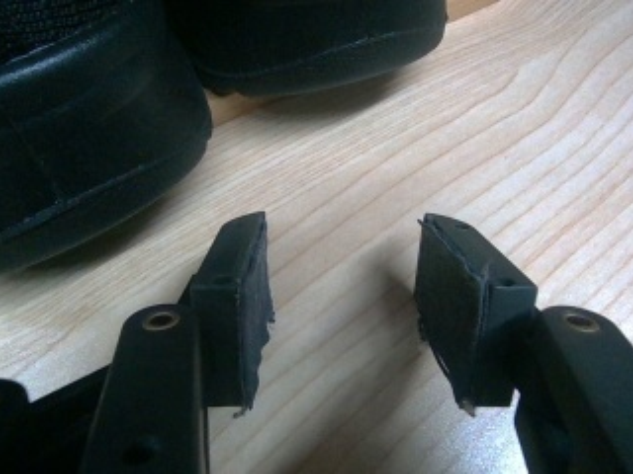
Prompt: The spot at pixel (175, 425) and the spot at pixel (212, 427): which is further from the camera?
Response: spot at pixel (212, 427)

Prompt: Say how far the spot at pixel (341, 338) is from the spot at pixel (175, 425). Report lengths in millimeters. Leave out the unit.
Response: 60

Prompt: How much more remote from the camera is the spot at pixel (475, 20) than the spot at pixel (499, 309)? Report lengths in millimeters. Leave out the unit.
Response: 100

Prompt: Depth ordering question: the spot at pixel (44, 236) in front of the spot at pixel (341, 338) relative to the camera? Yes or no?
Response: yes

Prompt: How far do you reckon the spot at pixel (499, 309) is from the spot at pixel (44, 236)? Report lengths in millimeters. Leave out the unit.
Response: 84

